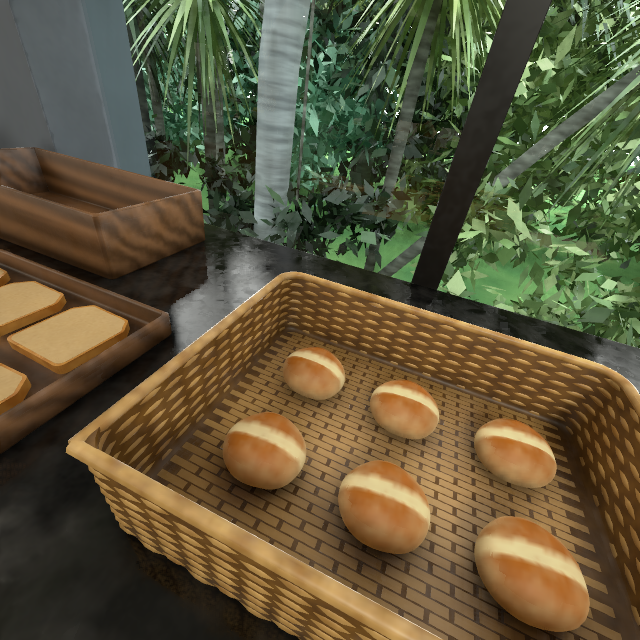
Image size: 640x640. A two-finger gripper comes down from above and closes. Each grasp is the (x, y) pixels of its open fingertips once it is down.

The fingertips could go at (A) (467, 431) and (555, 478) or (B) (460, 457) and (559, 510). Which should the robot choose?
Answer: A

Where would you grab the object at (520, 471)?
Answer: [[467, 429], [555, 497]]

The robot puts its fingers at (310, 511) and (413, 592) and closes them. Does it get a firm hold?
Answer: No

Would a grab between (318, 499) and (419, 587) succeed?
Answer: No

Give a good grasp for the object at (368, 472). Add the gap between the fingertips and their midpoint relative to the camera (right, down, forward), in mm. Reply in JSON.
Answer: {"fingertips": [[334, 476], [431, 551]], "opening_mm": 90, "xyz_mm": [49, 158, 255]}

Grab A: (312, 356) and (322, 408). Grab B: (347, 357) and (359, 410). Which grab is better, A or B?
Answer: A

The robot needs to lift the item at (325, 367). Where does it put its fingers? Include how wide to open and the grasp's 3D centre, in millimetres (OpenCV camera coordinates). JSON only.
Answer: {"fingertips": [[275, 374], [349, 383]], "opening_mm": 89, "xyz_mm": [-8, 70, 368]}

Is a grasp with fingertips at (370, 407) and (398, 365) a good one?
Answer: No

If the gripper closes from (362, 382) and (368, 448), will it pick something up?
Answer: No

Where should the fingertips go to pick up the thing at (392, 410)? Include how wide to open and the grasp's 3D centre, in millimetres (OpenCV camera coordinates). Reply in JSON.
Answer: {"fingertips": [[362, 409], [442, 428]], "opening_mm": 88, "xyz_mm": [89, 107, 337]}

